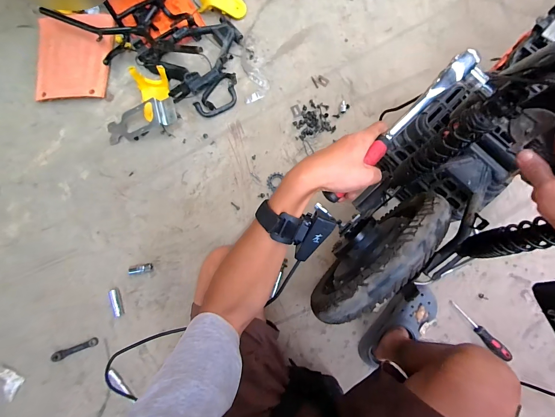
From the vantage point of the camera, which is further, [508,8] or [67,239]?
[508,8]

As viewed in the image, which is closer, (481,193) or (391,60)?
(481,193)

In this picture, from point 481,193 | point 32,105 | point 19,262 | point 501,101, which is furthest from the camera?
point 32,105

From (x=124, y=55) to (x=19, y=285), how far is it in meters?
0.800

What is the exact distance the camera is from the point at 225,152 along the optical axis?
0.914 meters

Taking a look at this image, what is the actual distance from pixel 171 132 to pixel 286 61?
0.469m

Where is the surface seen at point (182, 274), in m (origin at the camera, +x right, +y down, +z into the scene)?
(-0.278, 0.192, 0.820)

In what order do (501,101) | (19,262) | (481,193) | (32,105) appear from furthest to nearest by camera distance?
(32,105) > (19,262) > (481,193) > (501,101)

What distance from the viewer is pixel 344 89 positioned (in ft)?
3.136

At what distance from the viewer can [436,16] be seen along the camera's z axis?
0.999 m

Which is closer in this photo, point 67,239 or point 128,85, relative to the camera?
point 67,239

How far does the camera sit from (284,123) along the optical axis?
0.936 meters

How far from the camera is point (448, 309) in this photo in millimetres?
810

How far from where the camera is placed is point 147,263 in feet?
2.683

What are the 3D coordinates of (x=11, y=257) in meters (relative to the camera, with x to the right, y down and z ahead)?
(-0.768, 0.143, 0.809)

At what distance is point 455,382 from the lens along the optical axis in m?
0.387

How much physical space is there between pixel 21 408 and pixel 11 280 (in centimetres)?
33.9

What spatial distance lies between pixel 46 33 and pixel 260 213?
1169mm

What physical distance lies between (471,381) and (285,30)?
110.1cm

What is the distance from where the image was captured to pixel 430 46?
98.0cm

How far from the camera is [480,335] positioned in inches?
30.80

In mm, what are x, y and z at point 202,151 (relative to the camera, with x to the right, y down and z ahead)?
(-245, -186, 916)

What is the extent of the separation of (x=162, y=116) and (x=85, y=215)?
0.381 metres
